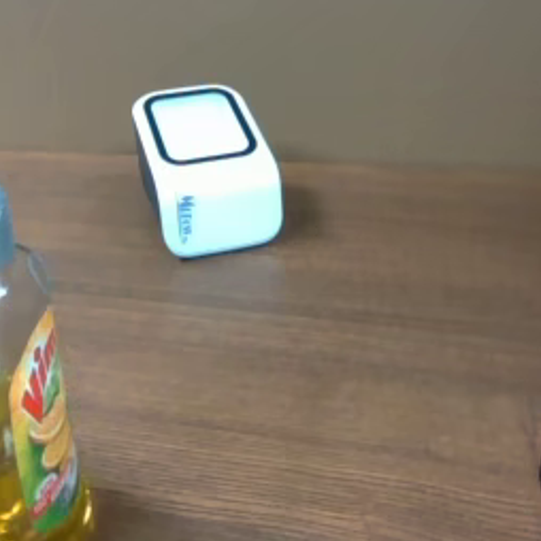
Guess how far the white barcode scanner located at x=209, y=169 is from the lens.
48.3 cm.
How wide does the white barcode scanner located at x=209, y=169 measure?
9.4 cm.
